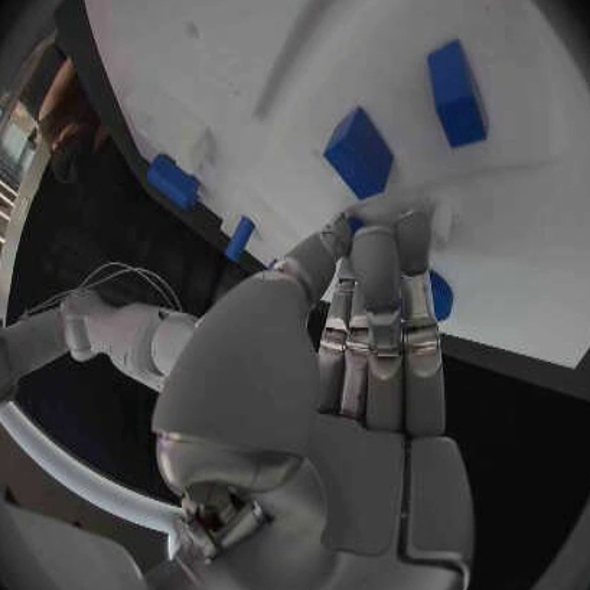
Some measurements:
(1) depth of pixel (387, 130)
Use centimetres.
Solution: Its depth is about 5.5 centimetres.
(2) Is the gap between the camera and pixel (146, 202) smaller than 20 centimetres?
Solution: No.
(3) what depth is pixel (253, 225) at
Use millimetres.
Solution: 188 millimetres from the camera.
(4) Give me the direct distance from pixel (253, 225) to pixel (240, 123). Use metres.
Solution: ~0.096 metres
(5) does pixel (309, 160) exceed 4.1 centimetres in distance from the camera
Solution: Yes.
